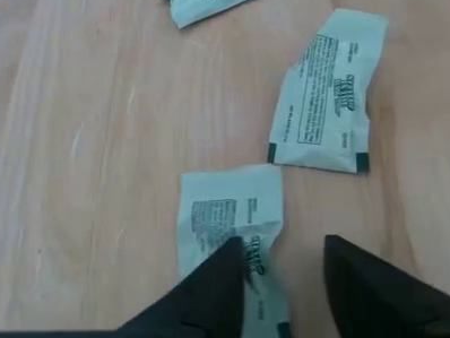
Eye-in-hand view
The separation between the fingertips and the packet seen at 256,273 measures 1 cm.
